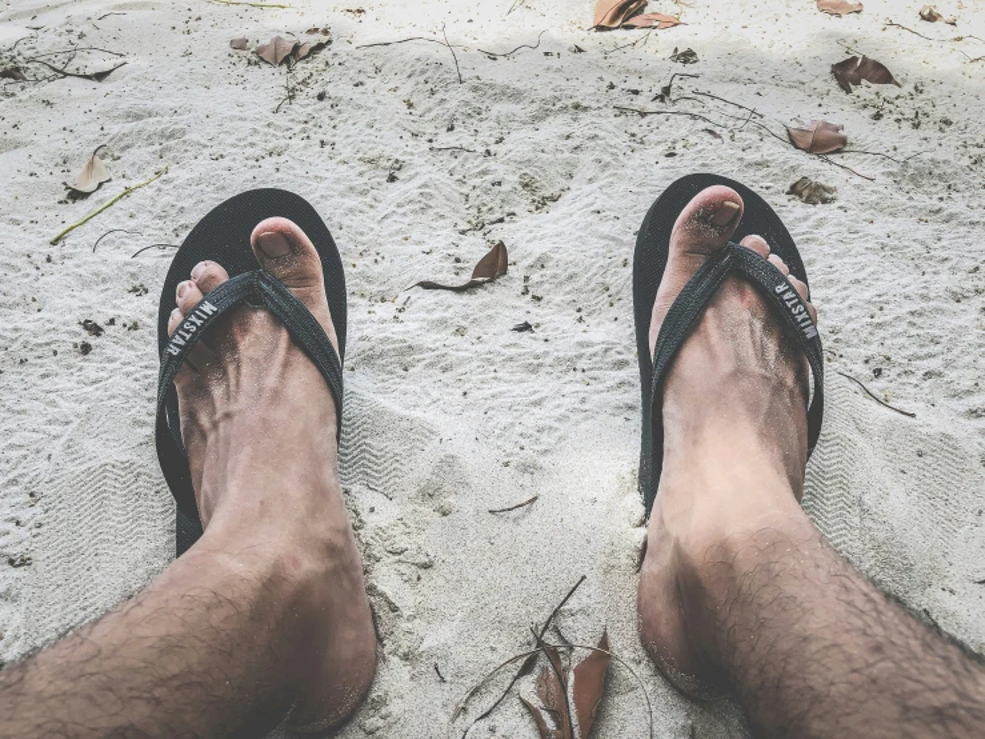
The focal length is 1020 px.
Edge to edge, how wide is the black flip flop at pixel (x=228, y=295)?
9.3 centimeters
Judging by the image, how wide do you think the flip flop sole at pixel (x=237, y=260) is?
9.7 centimeters
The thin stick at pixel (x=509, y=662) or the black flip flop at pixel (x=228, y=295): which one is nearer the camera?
the thin stick
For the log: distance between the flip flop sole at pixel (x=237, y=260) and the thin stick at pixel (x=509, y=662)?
25.5 centimeters
